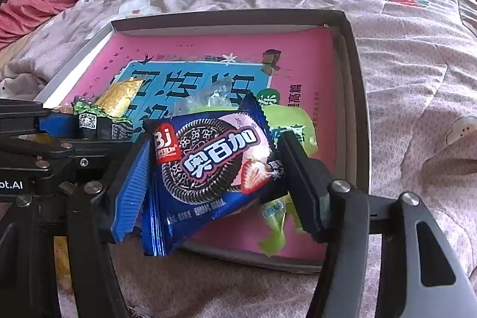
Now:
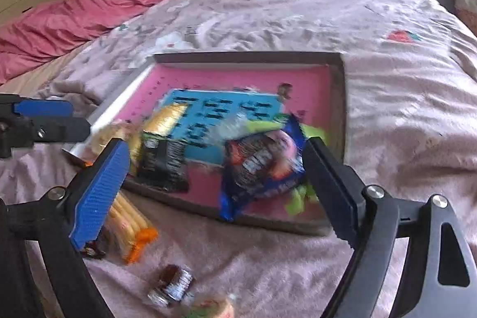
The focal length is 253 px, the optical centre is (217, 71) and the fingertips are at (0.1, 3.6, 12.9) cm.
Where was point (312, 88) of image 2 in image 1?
[308, 56]
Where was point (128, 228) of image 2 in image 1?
[61, 257]
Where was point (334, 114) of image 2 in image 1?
[339, 91]
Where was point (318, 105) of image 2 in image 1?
[318, 78]
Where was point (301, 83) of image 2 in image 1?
[293, 49]
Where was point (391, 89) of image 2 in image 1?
[406, 58]
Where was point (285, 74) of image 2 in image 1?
[272, 38]
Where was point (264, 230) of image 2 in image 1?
[246, 269]
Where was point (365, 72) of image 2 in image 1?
[373, 37]
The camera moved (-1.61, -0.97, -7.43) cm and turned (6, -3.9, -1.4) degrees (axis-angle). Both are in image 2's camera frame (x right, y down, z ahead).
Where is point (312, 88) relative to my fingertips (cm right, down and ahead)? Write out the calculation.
Match in image 1: (308, 56)
Lens distortion: too large to triangulate
Depth ≈ 29.0 cm
Right of the camera ≈ 11.5 cm
Down from the camera ≈ 2.0 cm
From the fingertips = (right, down, depth) - fingertips = (11.5, 2.0, 29.0) - (0.1, 3.6, 12.9) = (11.4, -1.6, 16.1) cm
Between the fingers? no
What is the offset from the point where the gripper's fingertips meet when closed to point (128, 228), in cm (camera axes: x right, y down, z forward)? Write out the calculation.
Match in image 1: (61, 257)
Lens distortion: too large to triangulate
Depth ≈ 16.5 cm
Right of the camera ≈ -7.1 cm
Down from the camera ≈ 12.5 cm
From the fingertips = (right, down, depth) - fingertips = (-7.1, 12.5, 16.5) - (0.1, 3.6, 12.9) = (-7.2, 8.9, 3.6) cm
Between the fingers? no
